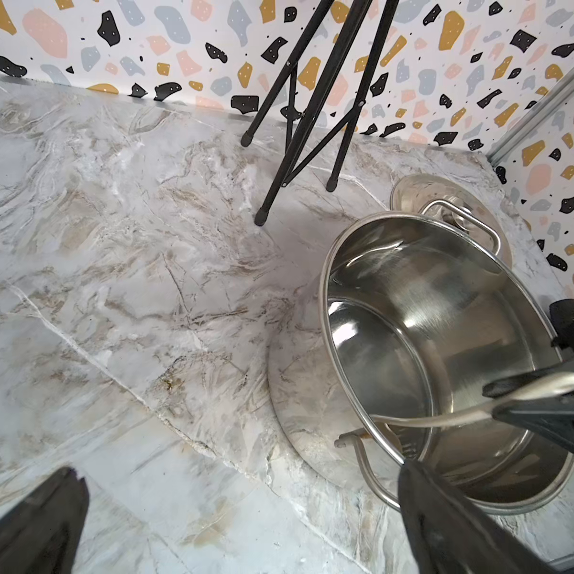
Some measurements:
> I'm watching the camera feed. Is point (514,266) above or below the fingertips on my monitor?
above
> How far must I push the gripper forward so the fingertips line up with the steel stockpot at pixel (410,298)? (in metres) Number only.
0.329
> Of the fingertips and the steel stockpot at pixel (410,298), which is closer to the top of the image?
the steel stockpot at pixel (410,298)
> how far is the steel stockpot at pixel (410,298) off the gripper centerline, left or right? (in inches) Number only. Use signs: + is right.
+9.0
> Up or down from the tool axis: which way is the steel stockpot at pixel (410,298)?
down
